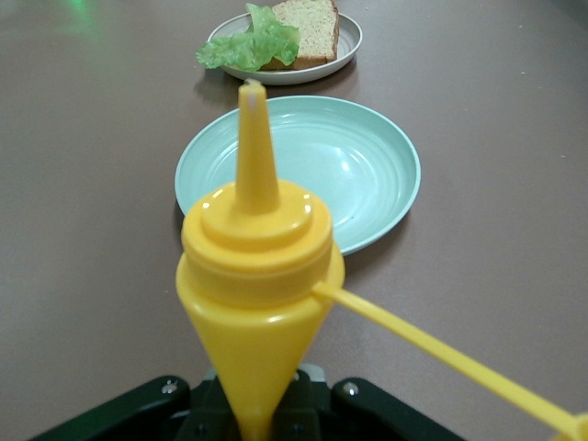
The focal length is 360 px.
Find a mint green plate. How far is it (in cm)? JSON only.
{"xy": [342, 151], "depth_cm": 33.2}
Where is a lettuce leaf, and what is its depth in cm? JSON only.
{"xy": [245, 50], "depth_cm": 40.1}
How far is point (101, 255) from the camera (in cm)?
27.4
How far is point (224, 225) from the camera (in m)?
0.097
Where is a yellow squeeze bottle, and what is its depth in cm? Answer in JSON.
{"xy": [258, 243], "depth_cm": 9.6}
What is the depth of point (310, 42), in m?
0.438
